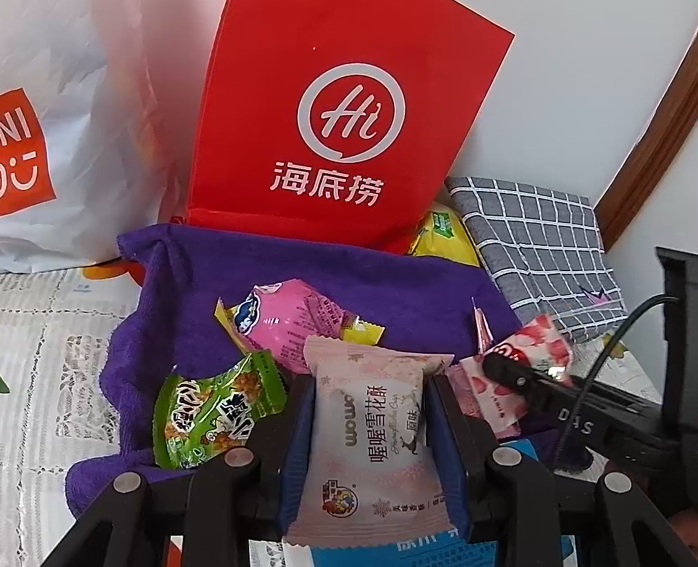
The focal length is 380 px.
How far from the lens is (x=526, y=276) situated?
410 millimetres

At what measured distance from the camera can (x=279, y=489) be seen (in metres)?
0.068

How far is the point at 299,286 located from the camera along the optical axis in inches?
9.55

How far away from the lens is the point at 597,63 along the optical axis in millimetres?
385

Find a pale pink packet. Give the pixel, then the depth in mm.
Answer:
(369, 453), 99 mm

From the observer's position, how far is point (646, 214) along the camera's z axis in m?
0.543

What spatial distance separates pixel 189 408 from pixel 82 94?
0.197 m

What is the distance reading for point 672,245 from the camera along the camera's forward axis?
1.633 ft

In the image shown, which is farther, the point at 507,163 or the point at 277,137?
the point at 507,163

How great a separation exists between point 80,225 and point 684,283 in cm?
37.0

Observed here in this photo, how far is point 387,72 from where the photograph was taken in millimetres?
250

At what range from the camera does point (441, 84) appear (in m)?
0.268

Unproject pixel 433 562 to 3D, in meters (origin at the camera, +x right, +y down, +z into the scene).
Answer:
(0.036, 0.125, 0.134)

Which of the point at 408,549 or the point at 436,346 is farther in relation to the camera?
the point at 436,346

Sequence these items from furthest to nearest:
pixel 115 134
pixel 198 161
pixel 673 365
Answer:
pixel 198 161 → pixel 115 134 → pixel 673 365

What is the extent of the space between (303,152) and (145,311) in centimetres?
16.7

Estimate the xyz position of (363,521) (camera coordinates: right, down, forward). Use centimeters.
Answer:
(0.3, 6.5, 9.0)

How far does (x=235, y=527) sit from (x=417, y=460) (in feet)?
0.195
